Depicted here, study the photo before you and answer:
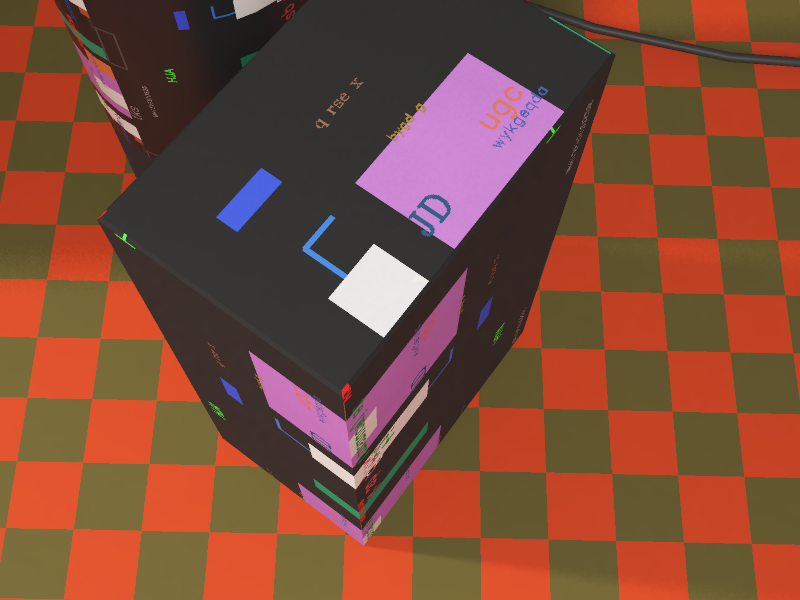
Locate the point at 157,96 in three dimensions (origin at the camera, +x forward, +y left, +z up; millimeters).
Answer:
(307, 73, 61)

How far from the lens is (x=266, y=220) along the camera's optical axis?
200 millimetres

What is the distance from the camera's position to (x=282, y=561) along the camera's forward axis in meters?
0.336

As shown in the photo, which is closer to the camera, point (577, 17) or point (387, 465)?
point (387, 465)

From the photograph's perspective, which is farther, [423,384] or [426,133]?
[423,384]

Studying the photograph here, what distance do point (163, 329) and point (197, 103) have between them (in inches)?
3.42

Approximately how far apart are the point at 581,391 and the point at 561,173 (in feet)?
0.436

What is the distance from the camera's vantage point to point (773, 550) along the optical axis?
13.35 inches

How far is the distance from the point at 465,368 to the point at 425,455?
0.166 feet

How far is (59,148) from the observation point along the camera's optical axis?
15.58 inches

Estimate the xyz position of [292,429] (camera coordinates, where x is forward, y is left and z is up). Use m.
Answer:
(0.248, 0.026, -0.031)

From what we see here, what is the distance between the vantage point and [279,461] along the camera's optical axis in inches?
12.08

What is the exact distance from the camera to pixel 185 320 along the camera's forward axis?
225 mm

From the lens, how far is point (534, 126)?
20.9cm

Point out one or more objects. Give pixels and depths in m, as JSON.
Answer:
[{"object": "box", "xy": [362, 232], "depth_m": 0.199}]

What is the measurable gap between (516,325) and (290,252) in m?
0.157

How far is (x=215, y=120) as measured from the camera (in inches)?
8.21

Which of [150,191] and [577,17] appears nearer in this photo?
[150,191]
